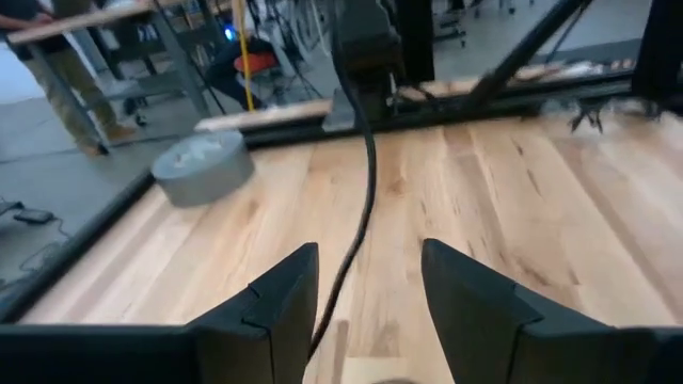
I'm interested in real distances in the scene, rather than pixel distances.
Determine the distance from point (24, 118) to point (333, 101).
5437 millimeters
Give the depth of point (639, 285) relative to the camera.
252 millimeters
Quick one: point (24, 118) or point (310, 112), which is farther out from the camera?
Point (24, 118)
whats closer to the camera point (569, 74) or point (152, 108)
Point (569, 74)
Depth of point (395, 246) from the viewer?
337 millimeters
depth from camera for point (333, 101)
600 millimeters
